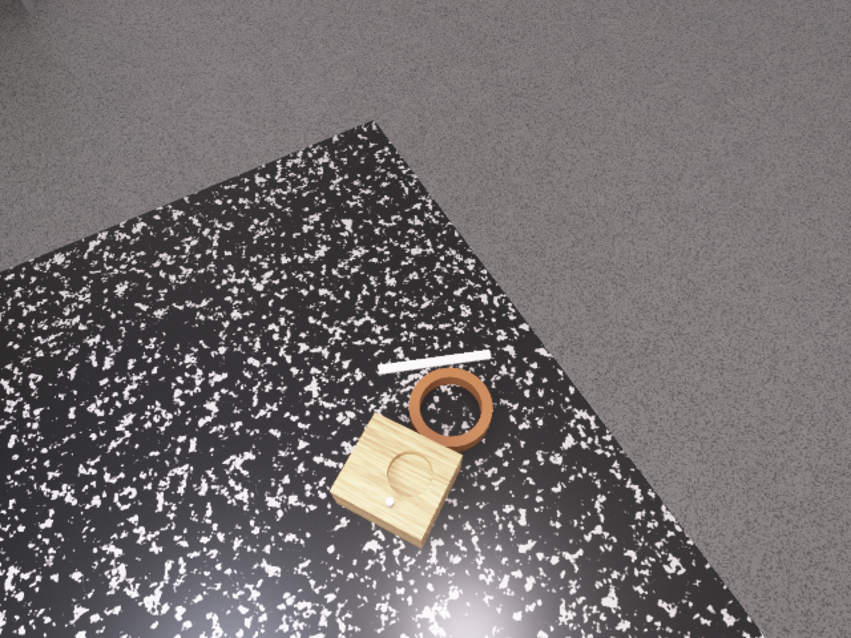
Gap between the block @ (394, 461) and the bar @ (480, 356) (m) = 0.073
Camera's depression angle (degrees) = 61
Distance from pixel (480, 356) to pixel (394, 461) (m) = 0.189
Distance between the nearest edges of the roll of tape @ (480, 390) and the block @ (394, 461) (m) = 0.008
